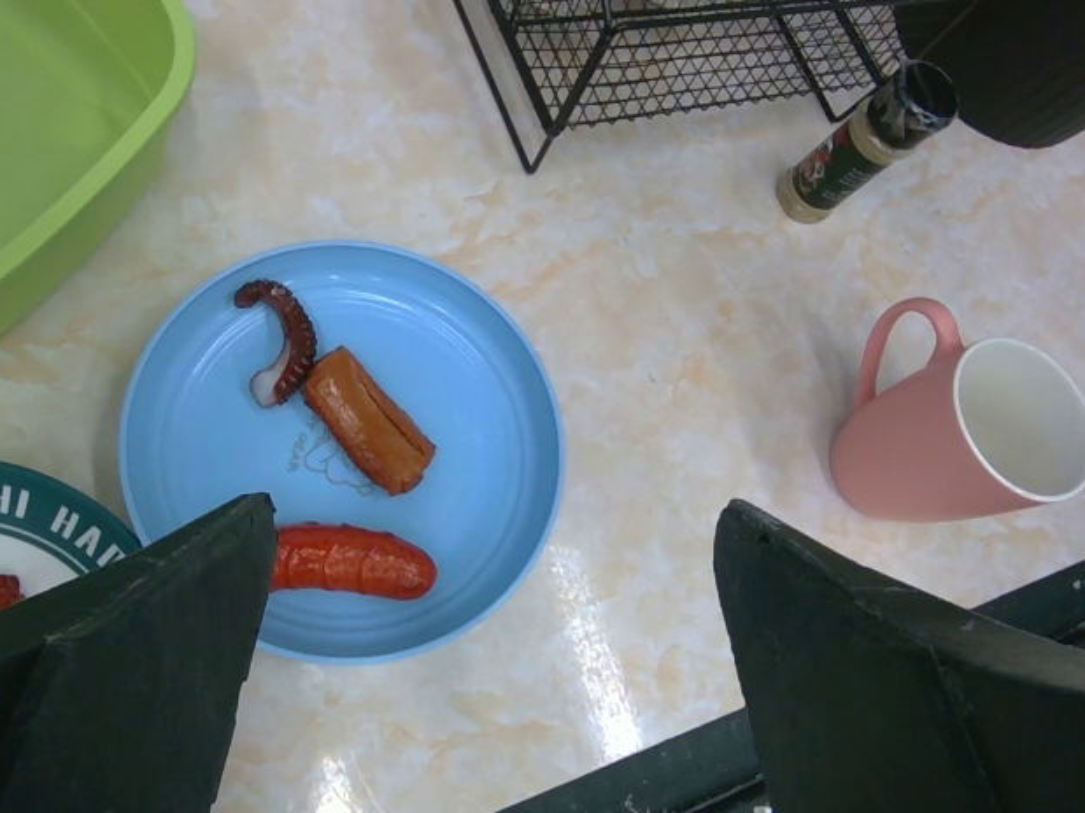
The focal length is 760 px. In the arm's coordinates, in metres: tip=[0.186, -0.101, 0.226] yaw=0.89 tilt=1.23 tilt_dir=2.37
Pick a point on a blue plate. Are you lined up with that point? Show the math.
Blue plate: at (214, 447)
Where the gripper would land if lowered vertically: (372, 617)
Offset right in the image ~ -0.076 m
Offset up in the image ~ 0.073 m
Image right, in the arm's axes = (cos(yaw), sin(yaw)) = (cos(0.89), sin(0.89)) = (0.629, 0.777)
Image up, in the arm's axes = (-sin(yaw), cos(yaw)) = (-0.777, 0.629)
Move = offset right * image right + offset up * image up = -0.076 * (0.629, 0.777) + 0.073 * (-0.777, 0.629) = (-0.105, -0.013) m
New position = tip + move = (0.186, -0.101) + (-0.105, -0.013) = (0.081, -0.114) m
Distance to move = sqrt((-0.105)**2 + (-0.013)**2) = 0.106 m
Lined up (within 0.02 m)? 0.106 >= 0.02, so no
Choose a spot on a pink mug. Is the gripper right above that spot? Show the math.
Pink mug: at (968, 445)
Where the gripper would land if lowered vertically: (372, 617)
Offset right in the image ~ 0.252 m
Offset up in the image ~ 0.074 m
Image right, in the arm's axes = (cos(yaw), sin(yaw)) = (cos(0.89), sin(0.89)) = (0.629, 0.777)
Image up, in the arm's axes = (-sin(yaw), cos(yaw)) = (-0.777, 0.629)
Move = offset right * image right + offset up * image up = 0.252 * (0.629, 0.777) + 0.074 * (-0.777, 0.629) = (0.101, 0.242) m
New position = tip + move = (0.186, -0.101) + (0.101, 0.242) = (0.287, 0.141) m
Distance to move = sqrt(0.101**2 + 0.242**2) = 0.262 m
Lined up (within 0.02 m)? 0.262 >= 0.02, so no
